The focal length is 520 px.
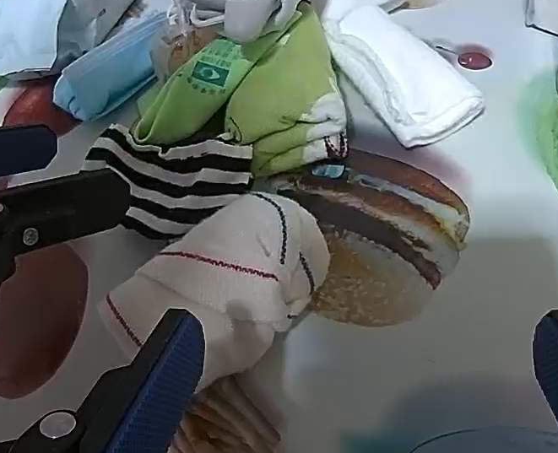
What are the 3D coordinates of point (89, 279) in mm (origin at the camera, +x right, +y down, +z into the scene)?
(-86, 25, 224)

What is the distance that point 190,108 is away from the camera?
0.811ft

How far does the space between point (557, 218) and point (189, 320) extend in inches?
6.40

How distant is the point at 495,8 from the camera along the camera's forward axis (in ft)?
0.971

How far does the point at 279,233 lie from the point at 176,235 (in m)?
0.051

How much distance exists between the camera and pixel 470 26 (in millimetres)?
287

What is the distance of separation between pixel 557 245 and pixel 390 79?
4.32 inches

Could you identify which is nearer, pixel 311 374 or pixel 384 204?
pixel 311 374

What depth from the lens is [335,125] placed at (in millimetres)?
219

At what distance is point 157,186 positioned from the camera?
0.202 metres

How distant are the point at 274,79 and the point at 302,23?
0.045 m

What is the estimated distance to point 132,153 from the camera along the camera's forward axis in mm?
211

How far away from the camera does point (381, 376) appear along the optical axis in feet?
0.572

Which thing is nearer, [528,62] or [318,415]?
[318,415]

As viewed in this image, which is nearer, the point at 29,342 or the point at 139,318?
the point at 139,318

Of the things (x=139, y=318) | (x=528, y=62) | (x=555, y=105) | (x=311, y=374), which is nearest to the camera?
(x=139, y=318)

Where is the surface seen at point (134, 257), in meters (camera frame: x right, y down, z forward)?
(-0.065, 0.014, 0.227)

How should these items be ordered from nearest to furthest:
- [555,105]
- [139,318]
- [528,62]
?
[139,318] → [555,105] → [528,62]

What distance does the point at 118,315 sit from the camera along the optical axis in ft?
0.518

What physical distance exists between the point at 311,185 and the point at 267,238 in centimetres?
7.2

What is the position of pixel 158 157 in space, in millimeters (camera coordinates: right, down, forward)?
(-49, -27, 204)

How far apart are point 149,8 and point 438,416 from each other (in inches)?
13.74

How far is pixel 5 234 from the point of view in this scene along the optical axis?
122 millimetres
